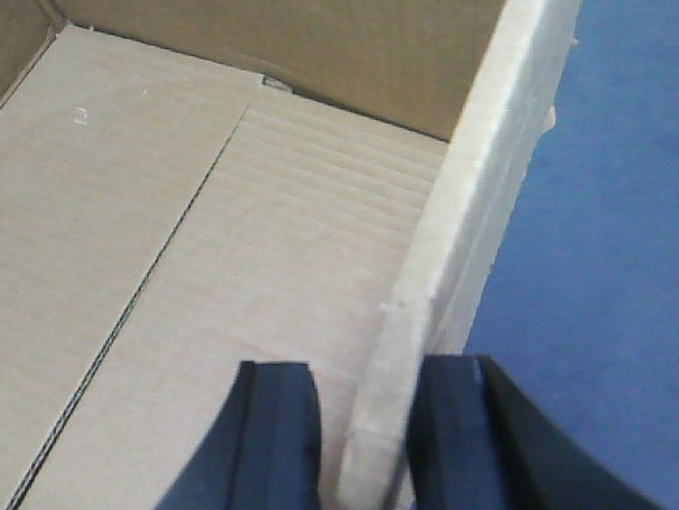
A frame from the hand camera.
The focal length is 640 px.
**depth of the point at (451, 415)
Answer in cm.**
Measured from the camera, the point at (451, 415) is 9.0 centimeters away.

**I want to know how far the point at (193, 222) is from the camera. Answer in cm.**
From the viewpoint of this photo, the point at (193, 222) is 32.4 centimeters away.

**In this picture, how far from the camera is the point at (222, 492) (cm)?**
Along the camera's viewing axis, the point at (222, 492) is 7.8 centimeters out.

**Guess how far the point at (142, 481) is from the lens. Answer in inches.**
Measured from the camera, the point at (142, 481) is 10.9 inches away.

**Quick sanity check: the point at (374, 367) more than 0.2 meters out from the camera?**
no

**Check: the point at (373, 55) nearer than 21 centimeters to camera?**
no

